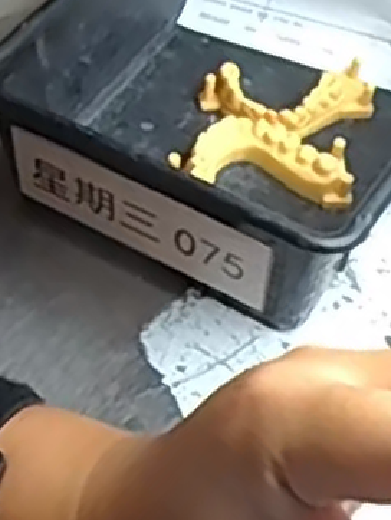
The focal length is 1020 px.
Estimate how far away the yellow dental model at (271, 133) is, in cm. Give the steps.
Edges: (168, 155), (345, 154)
True span ≈ 7.9 cm
Span in pixels = √((345 - 168)² + (155 - 154)²) = 177 px
Distance = focal length · true span / span in pixels = 1020 · 7.9 / 177 = 45.5 cm
